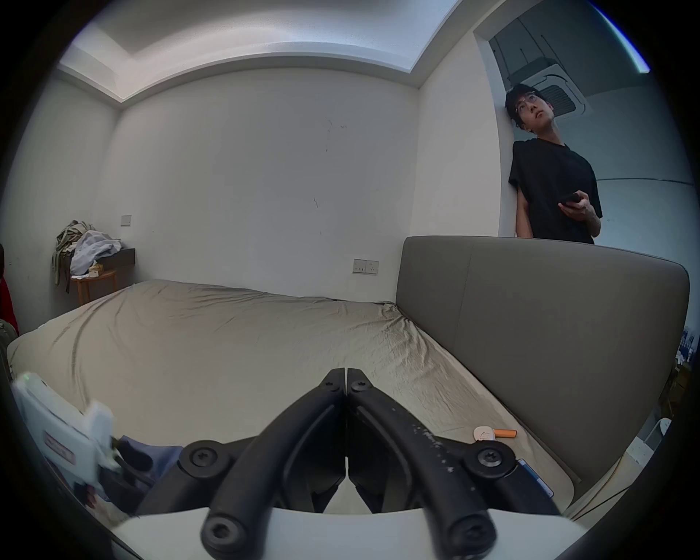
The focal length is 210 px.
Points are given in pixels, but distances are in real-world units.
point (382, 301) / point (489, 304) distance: 94 centimeters
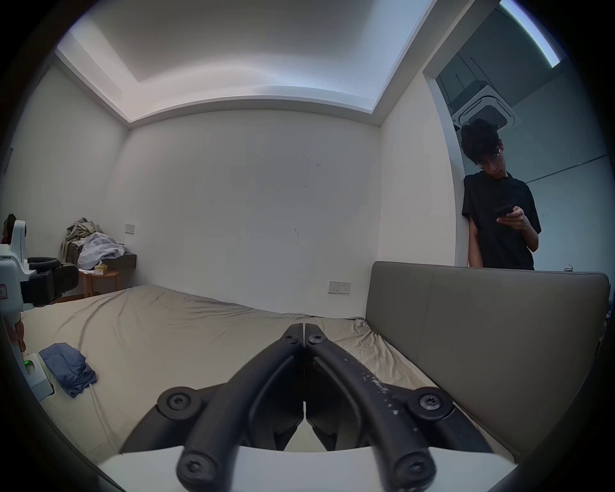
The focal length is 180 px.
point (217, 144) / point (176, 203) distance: 66 centimeters
